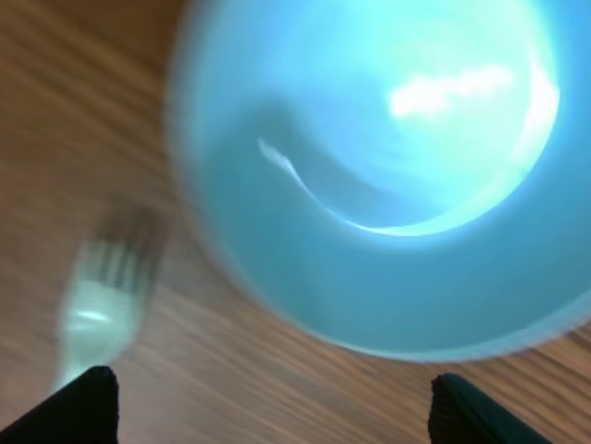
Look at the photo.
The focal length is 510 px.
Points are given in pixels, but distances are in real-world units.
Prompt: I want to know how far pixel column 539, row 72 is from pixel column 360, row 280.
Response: ~3.2 inches

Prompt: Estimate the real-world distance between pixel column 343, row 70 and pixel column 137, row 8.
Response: roughly 2.6 inches

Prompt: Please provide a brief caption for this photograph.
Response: Tableware on a wooden surface

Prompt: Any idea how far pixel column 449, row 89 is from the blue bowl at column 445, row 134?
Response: It comes to 0.5 inches.

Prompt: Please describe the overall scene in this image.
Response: A light blue bowl and a pale fork rest on a brown wood-grain surface. The image is somewhat blurred, and bright light reflects from the interior of the bowl. Two dark gripper tips are visible along the bottom edge.

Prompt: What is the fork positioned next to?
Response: The fork is next to the light blue bowl.

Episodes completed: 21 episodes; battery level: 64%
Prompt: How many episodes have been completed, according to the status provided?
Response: 21 episodes

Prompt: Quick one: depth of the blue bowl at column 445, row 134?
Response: I'd estimate 6.3 inches.

